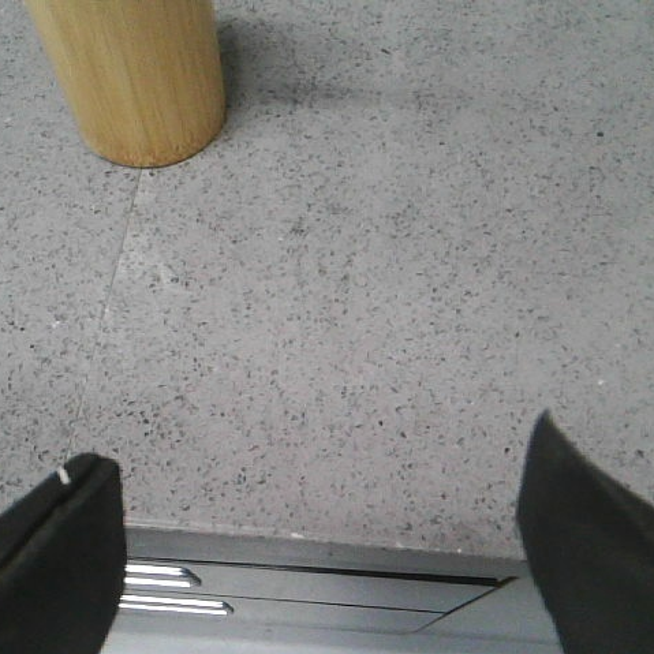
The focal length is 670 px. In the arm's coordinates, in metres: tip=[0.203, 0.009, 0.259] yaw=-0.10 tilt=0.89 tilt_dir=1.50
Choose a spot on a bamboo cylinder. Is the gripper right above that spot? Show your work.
Bamboo cylinder: pixel (137, 62)
Spot straight below the gripper: (335, 610)
Error right in the image ~ -0.077 m
Error up in the image ~ 0.208 m
Image right, in the arm's axes = (cos(yaw), sin(yaw)) = (cos(-0.10), sin(-0.10)) = (0.995, -0.100)
Image up, in the arm's axes = (-sin(yaw), cos(yaw)) = (0.100, 0.995)
Move = error right * image right + error up * image up = -0.077 * (0.995, -0.100) + 0.208 * (0.100, 0.995) = (-0.056, 0.215) m
Target = tip + move = (0.203, 0.009) + (-0.056, 0.215) = (0.147, 0.224) m
Distance to move = sqrt((-0.056)**2 + 0.215**2) = 0.222 m
Lined up (within 0.02 m)? 0.222 >= 0.02, so no
